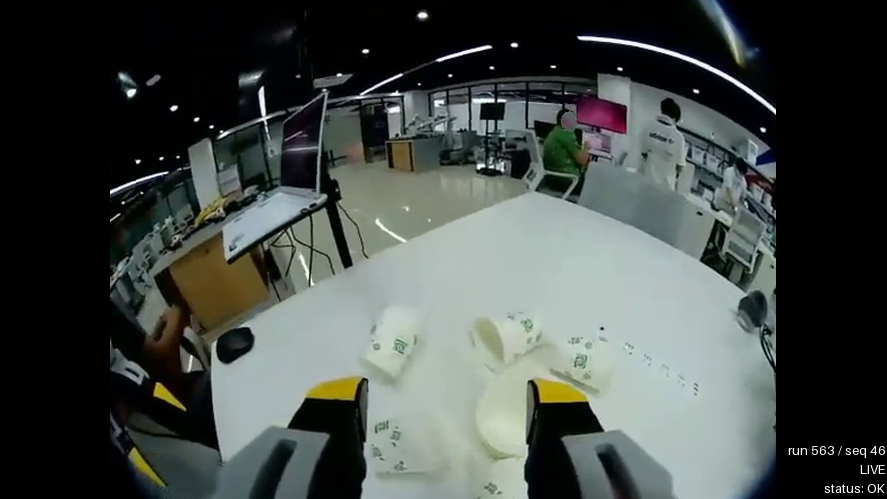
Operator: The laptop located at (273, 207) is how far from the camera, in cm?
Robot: 51 centimetres
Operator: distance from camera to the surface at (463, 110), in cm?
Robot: 515 centimetres
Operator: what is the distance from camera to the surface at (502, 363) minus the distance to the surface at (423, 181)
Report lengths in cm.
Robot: -375 centimetres
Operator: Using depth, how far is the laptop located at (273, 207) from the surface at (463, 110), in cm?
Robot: 580 centimetres
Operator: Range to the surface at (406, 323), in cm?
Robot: 29 centimetres
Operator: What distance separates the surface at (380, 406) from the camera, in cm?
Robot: 24 centimetres
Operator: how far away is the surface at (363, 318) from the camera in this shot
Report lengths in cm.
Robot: 38 centimetres
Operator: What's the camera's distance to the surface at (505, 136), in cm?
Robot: 426 centimetres
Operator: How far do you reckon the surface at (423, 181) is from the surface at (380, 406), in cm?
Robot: 405 centimetres
